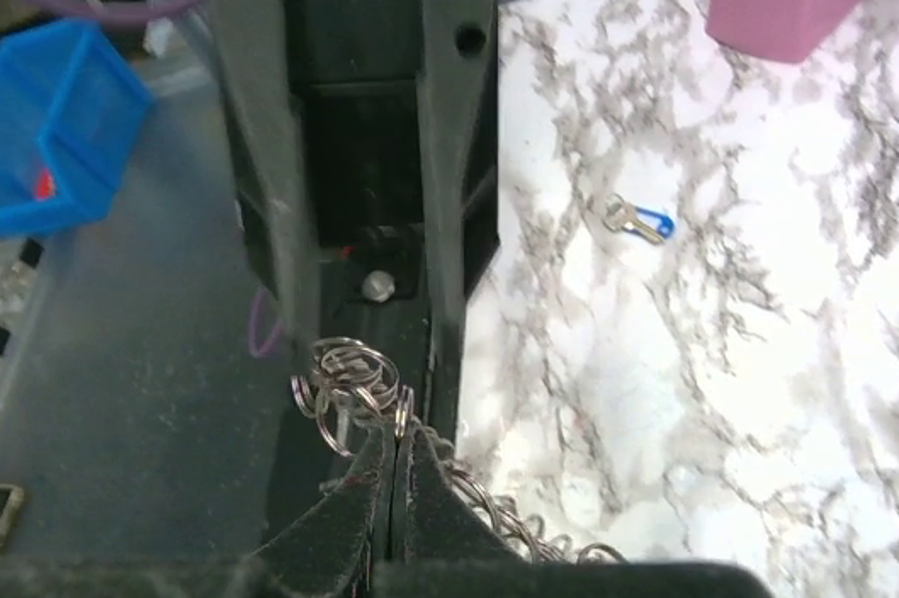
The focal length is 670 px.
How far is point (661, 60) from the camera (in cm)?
58.8
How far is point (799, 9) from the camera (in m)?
0.502
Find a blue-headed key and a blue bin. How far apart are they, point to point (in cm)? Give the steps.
Blue-headed key: at (641, 218), depth: about 52.5 cm
Blue bin: at (43, 143), depth: about 69.2 cm
Gap in the image plane: about 58.3 cm
Depth gap = 69.2 - 52.5 = 16.7 cm
Total distance = sqrt(gap in the image plane^2 + depth gap^2) = sqrt(58.3^2 + 16.7^2) = 60.6 cm
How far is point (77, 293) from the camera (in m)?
0.736
